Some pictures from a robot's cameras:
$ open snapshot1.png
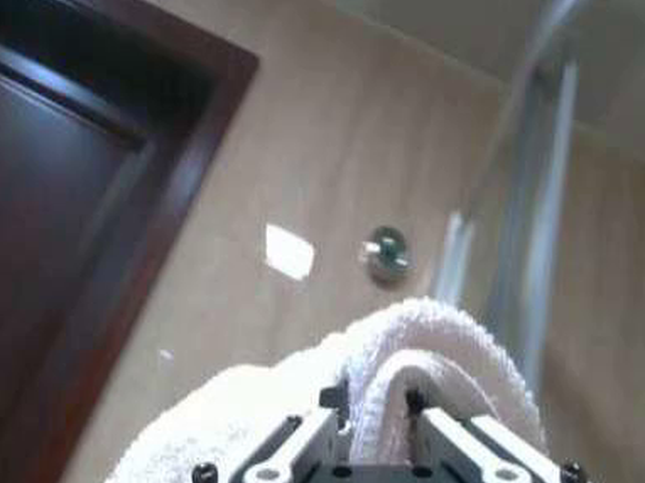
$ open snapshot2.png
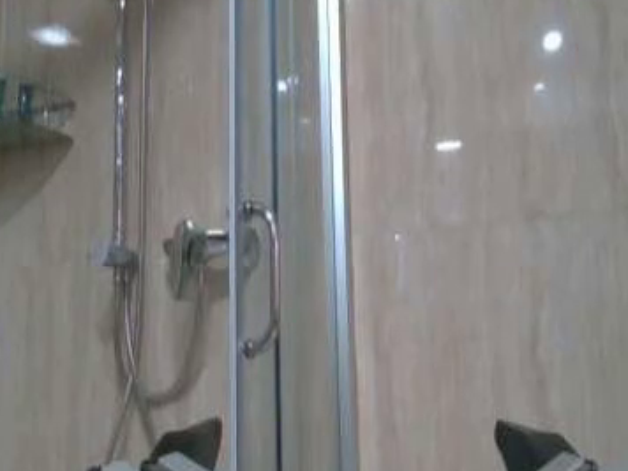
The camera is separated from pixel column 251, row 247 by 0.698 meters.
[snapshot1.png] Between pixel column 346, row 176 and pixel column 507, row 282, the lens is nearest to pixel column 507, row 282.
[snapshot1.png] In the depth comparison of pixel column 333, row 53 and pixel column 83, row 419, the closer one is pixel column 83, row 419.
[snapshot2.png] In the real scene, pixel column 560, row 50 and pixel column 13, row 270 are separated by 1.190 meters, point to point.
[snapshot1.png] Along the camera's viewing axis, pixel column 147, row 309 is 1.049 meters out.
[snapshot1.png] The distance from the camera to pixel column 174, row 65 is 1.293 meters.
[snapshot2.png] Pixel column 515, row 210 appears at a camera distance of 1.040 meters.
